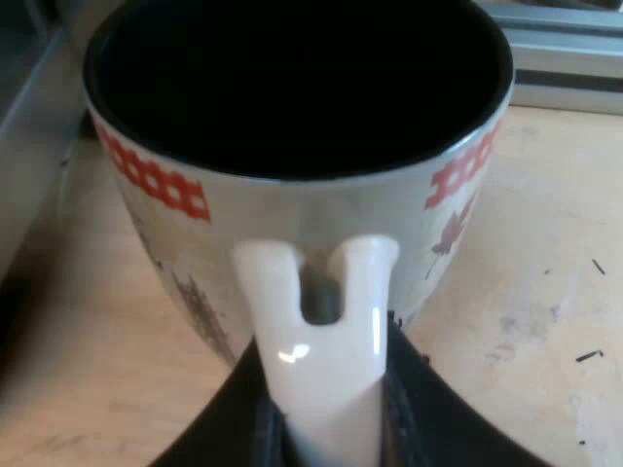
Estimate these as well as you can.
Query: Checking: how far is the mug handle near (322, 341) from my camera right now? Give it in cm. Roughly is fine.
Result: 9
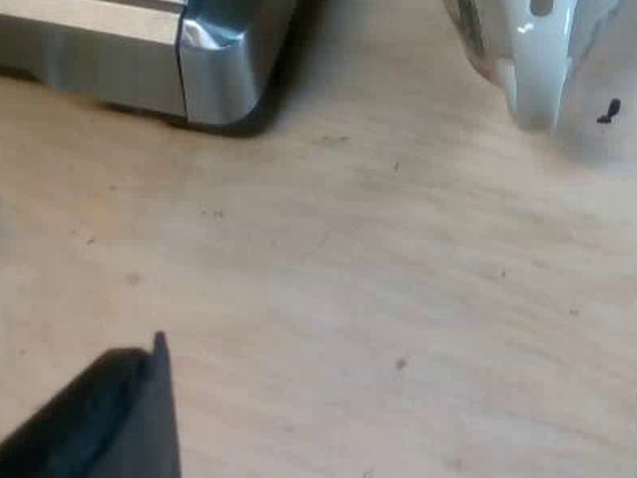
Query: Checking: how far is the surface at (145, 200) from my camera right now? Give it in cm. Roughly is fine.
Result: 39
